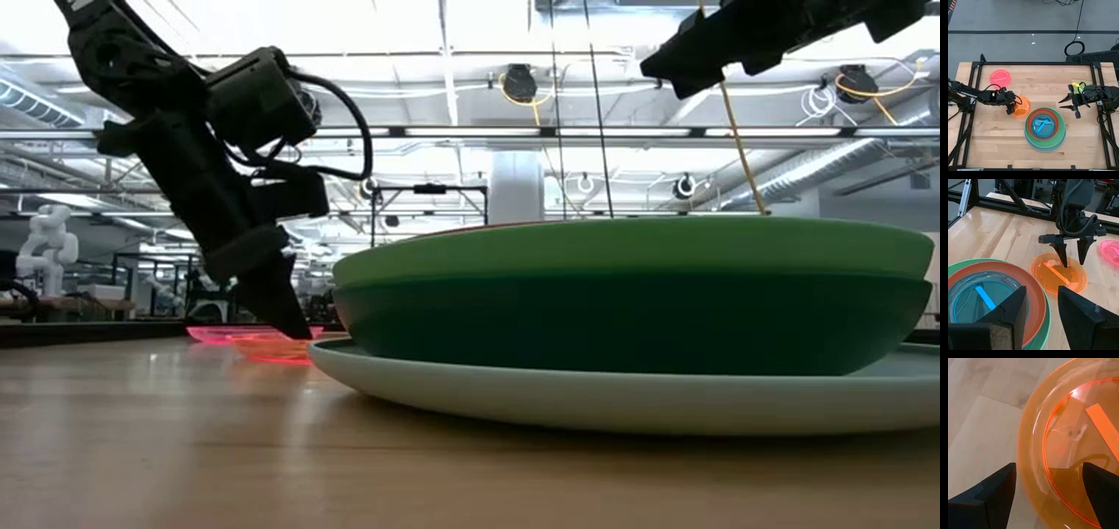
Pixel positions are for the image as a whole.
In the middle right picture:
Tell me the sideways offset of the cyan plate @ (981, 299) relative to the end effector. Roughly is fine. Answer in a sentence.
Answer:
Measured left/right from the fingertips, the cyan plate @ (981, 299) sits 10 cm to the left.
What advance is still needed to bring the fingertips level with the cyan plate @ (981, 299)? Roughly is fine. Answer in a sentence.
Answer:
Only counting the approach direction, the cyan plate @ (981, 299) is forward of the fingertip plane by 16 cm.
